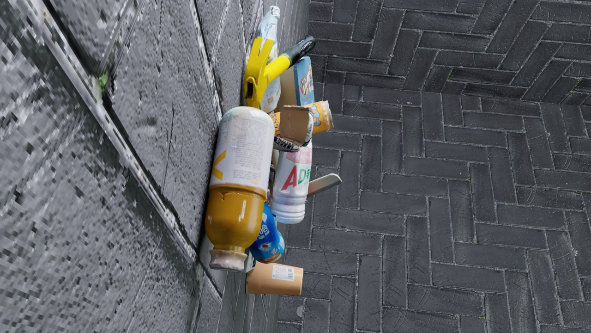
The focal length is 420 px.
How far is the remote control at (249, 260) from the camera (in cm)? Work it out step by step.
Edge pixels: (248, 248), (245, 273)
Real size parallel to the image plane ≈ 5.1 cm
Size in the image = √((248 - 245)² + (273 - 248)²) = 25 px
Depth = focal length × real size / size in the image = 420 × 5.1 / 25 = 85.7 cm
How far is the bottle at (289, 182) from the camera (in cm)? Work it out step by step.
Edge pixels: (310, 140), (298, 223)
Real size parallel to the image plane ≈ 15.4 cm
Size in the image = √((310 - 298)² + (223 - 140)²) = 84 px
Depth = focal length × real size / size in the image = 420 × 15.4 / 84 = 77.0 cm
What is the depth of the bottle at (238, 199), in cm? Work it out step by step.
Edge pixels: (249, 106), (226, 270)
Real size parallel to the image plane ≈ 19.3 cm
Size in the image = √((249 - 226)² + (270 - 106)²) = 166 px
Depth = focal length × real size / size in the image = 420 × 19.3 / 166 = 48.8 cm
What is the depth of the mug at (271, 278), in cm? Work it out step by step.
Edge pixels: (246, 278), (302, 281)
Real size parallel to the image plane ≈ 12.6 cm
Size in the image = √((302 - 246)² + (281 - 278)²) = 56 px
Depth = focal length × real size / size in the image = 420 × 12.6 / 56 = 94.5 cm
